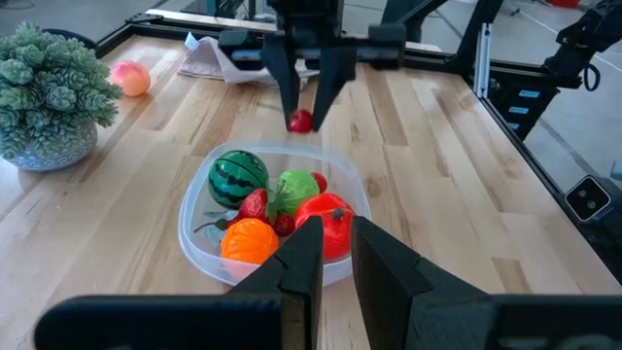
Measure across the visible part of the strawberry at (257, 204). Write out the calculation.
Real size ≈ 2.4 cm
Edges: (242, 203), (266, 206)
Size in the image = √((266 − 242)² + (206 − 203)²) = 24 px
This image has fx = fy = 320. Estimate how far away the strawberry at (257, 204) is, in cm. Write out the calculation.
Distance = focal length × real size ÷ size in the image = 320 × 2.4 ÷ 24 = 32.0 cm
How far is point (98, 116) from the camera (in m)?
0.333
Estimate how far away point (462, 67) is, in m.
0.713
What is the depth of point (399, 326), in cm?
6.4
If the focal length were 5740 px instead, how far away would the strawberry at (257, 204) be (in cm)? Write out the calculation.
Distance = focal length × real size ÷ size in the image = 5740 × 2.4 ÷ 24 = 574.0 cm
